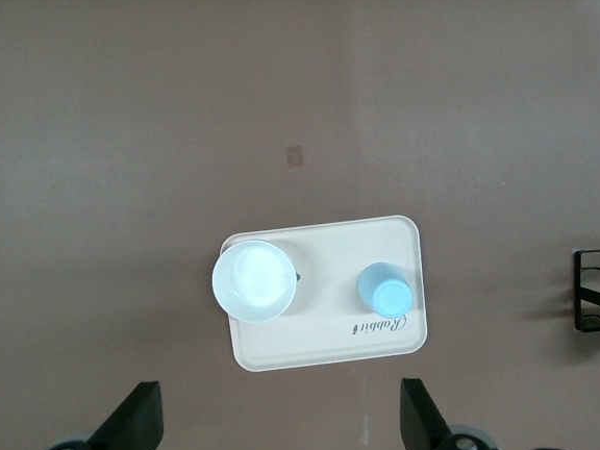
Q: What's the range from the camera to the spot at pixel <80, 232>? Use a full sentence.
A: The camera is separated from the spot at pixel <80, 232> by 0.623 metres.
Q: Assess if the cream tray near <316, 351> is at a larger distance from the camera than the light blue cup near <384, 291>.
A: Yes
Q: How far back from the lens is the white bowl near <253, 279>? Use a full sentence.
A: The white bowl near <253, 279> has a depth from the camera of 0.610 metres.
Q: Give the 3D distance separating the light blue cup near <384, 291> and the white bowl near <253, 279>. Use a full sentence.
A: As the crow flies, the light blue cup near <384, 291> to the white bowl near <253, 279> is 0.197 metres.
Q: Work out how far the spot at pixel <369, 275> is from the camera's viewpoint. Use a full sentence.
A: In camera coordinates, the spot at pixel <369, 275> has a depth of 0.592 metres.
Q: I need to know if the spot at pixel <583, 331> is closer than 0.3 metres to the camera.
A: No
